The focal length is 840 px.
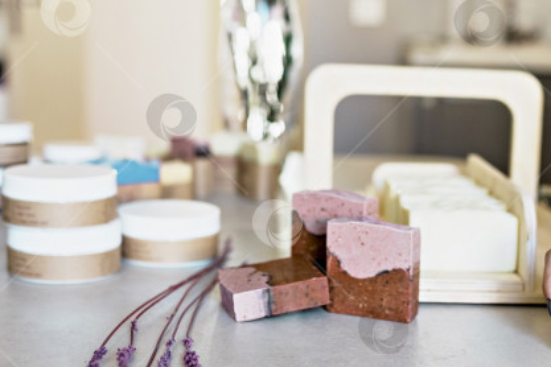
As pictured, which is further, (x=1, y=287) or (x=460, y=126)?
(x=460, y=126)

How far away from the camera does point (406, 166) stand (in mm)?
1157

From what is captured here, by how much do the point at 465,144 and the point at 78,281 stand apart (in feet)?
6.56

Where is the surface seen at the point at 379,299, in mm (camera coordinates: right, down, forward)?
(99, 109, 794)

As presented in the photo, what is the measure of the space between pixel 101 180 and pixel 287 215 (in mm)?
411

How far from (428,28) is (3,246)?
229cm

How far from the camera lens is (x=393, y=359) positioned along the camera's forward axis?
700mm

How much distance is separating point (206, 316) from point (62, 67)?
368 cm

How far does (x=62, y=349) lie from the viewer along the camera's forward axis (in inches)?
28.6

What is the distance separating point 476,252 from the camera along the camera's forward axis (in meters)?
0.88

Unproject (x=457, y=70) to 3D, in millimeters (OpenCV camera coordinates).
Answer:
(219, -136, 985)

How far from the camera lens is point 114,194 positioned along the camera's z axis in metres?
0.94

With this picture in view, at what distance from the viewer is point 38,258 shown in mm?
917

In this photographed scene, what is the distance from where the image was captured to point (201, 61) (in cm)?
475

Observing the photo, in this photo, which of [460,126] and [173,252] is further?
[460,126]

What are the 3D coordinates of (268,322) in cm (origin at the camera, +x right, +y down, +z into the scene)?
(-1, 13, 80)

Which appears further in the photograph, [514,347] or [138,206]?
[138,206]

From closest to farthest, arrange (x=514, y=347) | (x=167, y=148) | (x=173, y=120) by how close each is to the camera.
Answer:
1. (x=514, y=347)
2. (x=167, y=148)
3. (x=173, y=120)

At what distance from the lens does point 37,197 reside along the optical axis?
0.89 meters

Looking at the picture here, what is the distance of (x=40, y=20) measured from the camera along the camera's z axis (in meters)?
4.06

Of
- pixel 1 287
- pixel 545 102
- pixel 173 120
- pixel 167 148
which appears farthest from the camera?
pixel 173 120

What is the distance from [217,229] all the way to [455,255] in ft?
0.97

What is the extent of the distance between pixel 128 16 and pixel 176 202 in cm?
381
